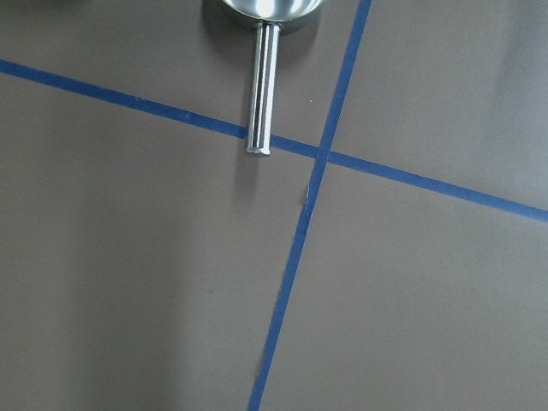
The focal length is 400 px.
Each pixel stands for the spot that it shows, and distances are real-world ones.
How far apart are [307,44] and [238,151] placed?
0.348 ft

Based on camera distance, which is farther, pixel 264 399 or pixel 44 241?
pixel 264 399

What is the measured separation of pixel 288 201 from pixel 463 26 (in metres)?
0.214

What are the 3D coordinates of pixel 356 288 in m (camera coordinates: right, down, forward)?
(0.072, 0.074, 0.350)

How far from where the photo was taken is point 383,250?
0.350m

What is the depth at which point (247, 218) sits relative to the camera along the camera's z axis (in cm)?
33.7

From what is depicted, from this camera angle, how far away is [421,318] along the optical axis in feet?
1.171

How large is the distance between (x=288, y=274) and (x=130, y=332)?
142 mm

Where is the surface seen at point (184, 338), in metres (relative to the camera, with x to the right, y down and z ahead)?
(-0.078, 0.115, 0.340)

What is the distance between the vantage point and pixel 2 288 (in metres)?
0.324

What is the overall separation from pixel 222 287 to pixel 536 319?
0.293 meters

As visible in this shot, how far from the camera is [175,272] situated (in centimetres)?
33.5

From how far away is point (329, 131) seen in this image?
338 mm

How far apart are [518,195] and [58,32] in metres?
0.415

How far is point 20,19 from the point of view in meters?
0.311

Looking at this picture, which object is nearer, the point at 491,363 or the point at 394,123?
the point at 394,123

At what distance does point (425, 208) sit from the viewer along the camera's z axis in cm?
35.0

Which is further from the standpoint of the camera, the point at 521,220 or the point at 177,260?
the point at 521,220

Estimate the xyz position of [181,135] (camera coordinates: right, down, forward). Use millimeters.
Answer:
(-78, -57, 328)

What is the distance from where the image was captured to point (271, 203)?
1.109 ft

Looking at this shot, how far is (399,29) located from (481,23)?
0.074 metres
